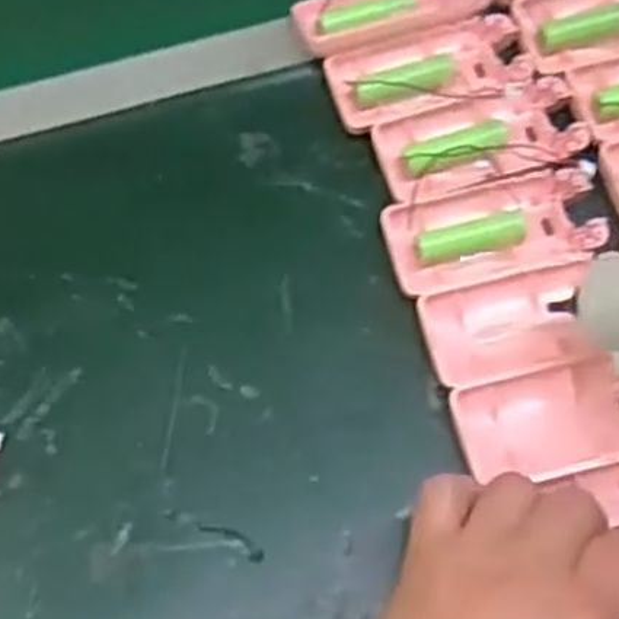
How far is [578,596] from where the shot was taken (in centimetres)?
32.3

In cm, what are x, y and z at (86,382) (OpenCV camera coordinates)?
(-9.8, 3.2, 43.5)

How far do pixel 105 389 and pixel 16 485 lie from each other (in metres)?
0.055

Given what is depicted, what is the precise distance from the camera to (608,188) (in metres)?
0.459

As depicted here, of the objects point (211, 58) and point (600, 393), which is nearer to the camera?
point (600, 393)

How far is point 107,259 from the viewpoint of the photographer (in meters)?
0.459

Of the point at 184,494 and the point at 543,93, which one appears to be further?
the point at 543,93

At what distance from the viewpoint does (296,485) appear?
417mm

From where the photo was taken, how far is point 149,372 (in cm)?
43.7

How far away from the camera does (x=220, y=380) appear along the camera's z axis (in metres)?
0.437

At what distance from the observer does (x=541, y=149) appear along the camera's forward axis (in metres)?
0.470

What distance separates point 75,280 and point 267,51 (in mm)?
152

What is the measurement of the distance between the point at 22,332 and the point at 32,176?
0.263 ft

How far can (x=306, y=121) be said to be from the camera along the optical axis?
48.7 centimetres

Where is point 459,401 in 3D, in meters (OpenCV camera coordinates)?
(0.063, 0.039, 0.418)

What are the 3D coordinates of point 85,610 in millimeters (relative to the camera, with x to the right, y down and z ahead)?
(-91, 122, 396)

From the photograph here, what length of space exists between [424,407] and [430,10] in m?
0.201

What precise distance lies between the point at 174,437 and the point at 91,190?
13.0 cm

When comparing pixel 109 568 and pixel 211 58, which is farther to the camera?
pixel 211 58

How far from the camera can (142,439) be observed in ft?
1.393

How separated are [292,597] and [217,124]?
22.9cm
